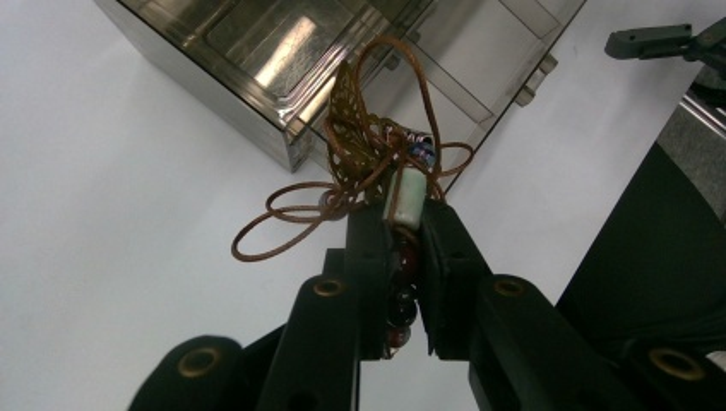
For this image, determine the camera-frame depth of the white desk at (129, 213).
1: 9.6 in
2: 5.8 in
1: 9.6 in
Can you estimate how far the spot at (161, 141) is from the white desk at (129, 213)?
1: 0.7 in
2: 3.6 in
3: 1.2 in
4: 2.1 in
4: 2.1 in
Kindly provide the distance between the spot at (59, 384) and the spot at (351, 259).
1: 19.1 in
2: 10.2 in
2: 10.2 in
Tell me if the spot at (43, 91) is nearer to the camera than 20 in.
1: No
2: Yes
2: Yes
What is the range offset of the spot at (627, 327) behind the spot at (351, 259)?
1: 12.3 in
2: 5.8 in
1: 12.3 in
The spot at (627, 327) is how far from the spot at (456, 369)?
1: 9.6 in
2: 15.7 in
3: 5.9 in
1: 9.6 in
